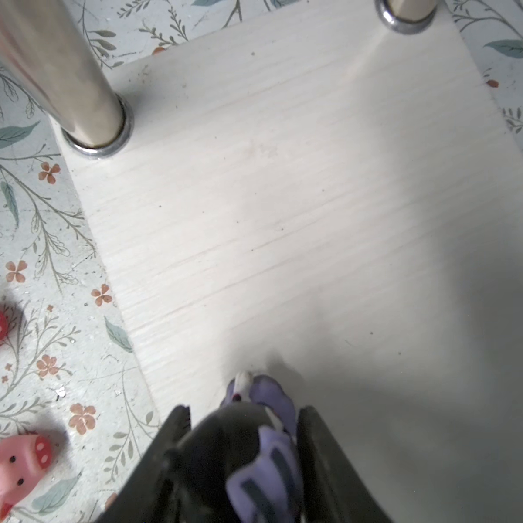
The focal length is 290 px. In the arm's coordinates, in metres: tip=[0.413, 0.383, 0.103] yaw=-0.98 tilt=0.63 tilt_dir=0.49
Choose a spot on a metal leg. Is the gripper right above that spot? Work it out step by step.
Metal leg: pixel (26, 31)
Where the gripper would land: (242, 422)
Gap right in the image ≈ -0.058 m
Gap up in the image ≈ 0.100 m
Image right, in the arm's axes = (cos(yaw), sin(yaw)) = (cos(-0.98), sin(-0.98)) = (0.557, -0.830)
Image up, in the arm's axes = (-sin(yaw), cos(yaw)) = (0.830, 0.557)
Move = gap right * image right + gap up * image up = -0.058 * (0.557, -0.830) + 0.100 * (0.830, 0.557) = (0.051, 0.104) m
New position = tip + move = (0.413, 0.383) + (0.051, 0.104) = (0.464, 0.487) m
Length of the move = sqrt(0.051^2 + 0.104^2) = 0.116 m
Lined up (within 0.02 m)? 0.116 >= 0.02, so no
